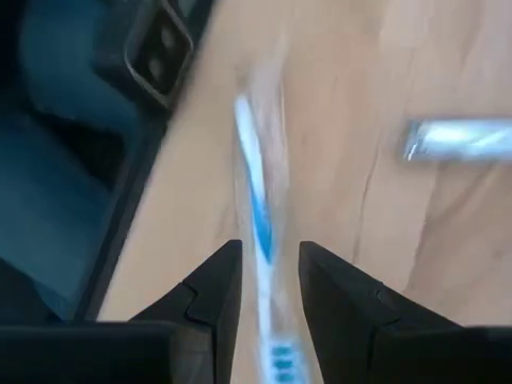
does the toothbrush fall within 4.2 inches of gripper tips Yes
